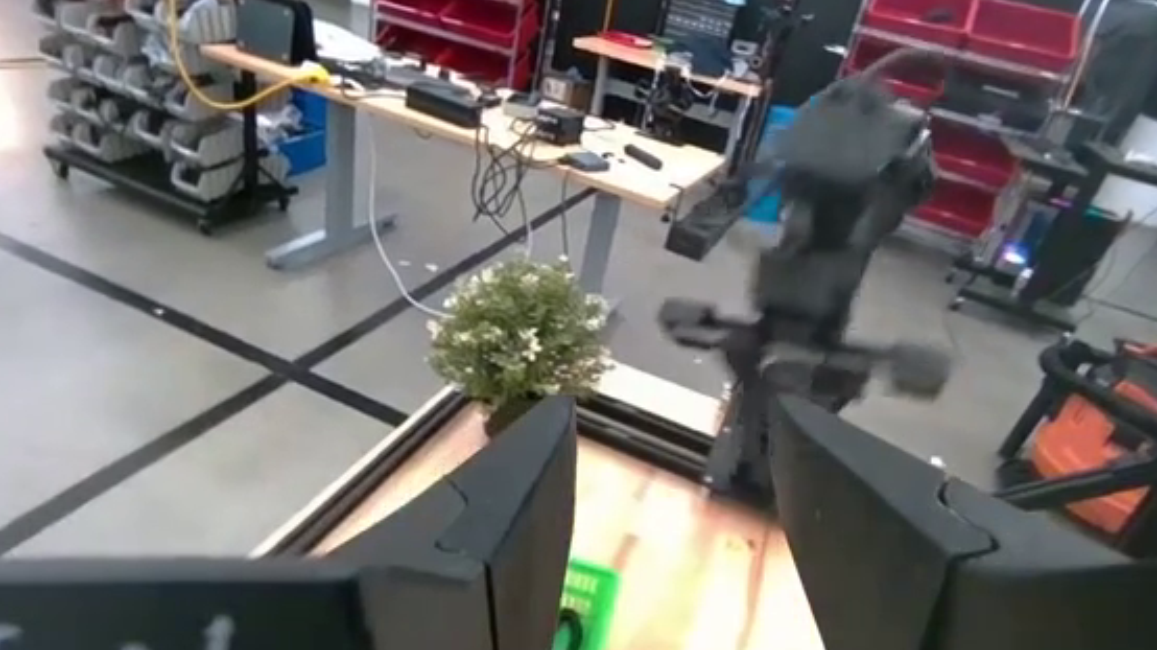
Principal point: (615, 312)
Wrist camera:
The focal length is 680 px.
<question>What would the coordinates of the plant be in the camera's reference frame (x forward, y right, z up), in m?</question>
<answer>(0.690, -0.098, -0.040)</answer>
